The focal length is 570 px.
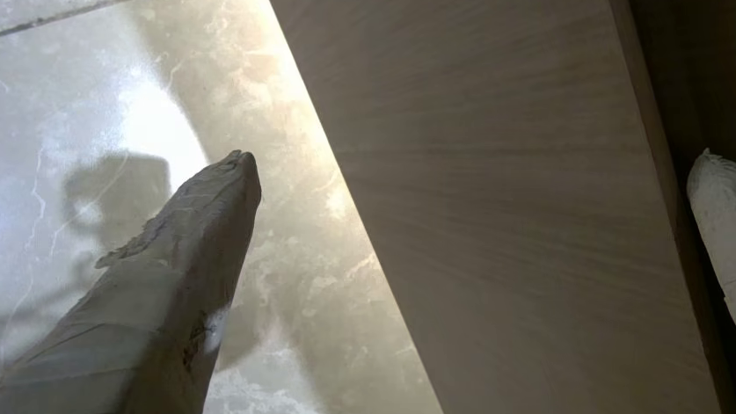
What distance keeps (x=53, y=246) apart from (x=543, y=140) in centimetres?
49.4

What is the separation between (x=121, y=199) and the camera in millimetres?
535

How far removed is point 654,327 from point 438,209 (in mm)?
110

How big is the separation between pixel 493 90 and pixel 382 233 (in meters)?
0.181

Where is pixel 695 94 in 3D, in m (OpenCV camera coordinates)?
(0.068, -0.024, 0.111)

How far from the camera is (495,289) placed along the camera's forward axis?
0.214 m

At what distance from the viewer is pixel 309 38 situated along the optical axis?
0.289 m

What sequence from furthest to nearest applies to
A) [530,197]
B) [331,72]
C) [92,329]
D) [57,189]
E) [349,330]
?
[349,330], [57,189], [331,72], [530,197], [92,329]

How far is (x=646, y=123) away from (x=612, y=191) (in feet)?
0.065

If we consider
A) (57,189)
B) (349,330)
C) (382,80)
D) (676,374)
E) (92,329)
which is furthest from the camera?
(349,330)

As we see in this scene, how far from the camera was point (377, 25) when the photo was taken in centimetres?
20.9

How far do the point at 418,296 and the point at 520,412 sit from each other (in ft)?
0.299

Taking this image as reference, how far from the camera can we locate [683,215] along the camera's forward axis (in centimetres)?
12.1

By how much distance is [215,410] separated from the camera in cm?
57.9

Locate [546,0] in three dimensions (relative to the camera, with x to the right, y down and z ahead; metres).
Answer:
(0.040, -0.047, 0.124)

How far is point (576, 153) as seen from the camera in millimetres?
135

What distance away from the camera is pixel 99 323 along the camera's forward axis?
8.2 centimetres

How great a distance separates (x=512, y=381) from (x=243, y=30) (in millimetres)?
441

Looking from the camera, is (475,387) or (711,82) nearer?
(711,82)

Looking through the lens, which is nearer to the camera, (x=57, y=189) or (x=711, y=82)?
(x=711, y=82)

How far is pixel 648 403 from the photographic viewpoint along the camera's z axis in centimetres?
15.3

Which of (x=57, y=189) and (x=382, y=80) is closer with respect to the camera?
(x=382, y=80)

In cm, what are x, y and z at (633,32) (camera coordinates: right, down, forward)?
(5.6, -3.7, 11.4)
